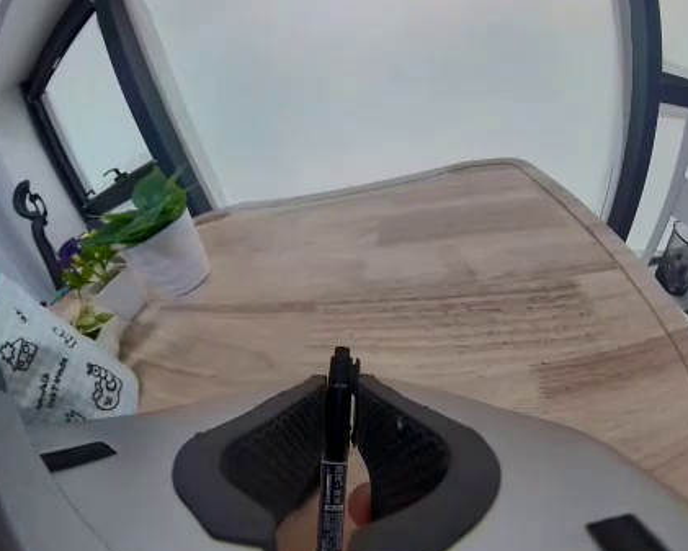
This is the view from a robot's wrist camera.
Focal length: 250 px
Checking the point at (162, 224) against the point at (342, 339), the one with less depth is the point at (342, 339).
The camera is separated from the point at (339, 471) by 10.0 centimetres.
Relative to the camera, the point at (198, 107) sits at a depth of 71.3 centimetres.
